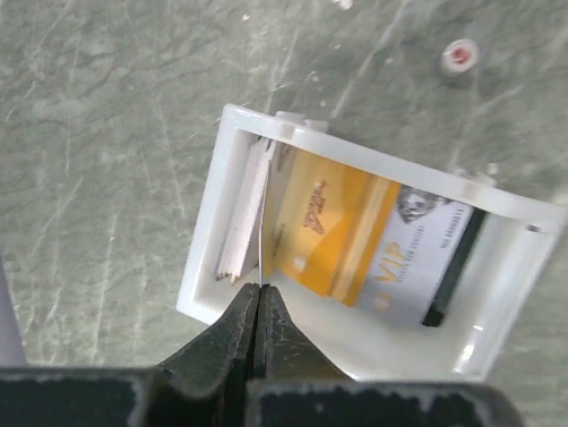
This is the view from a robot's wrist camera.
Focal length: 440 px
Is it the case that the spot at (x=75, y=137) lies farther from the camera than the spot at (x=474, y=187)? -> yes
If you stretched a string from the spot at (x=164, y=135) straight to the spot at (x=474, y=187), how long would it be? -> 21.7 centimeters
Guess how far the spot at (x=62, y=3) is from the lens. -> 32.9 centimeters
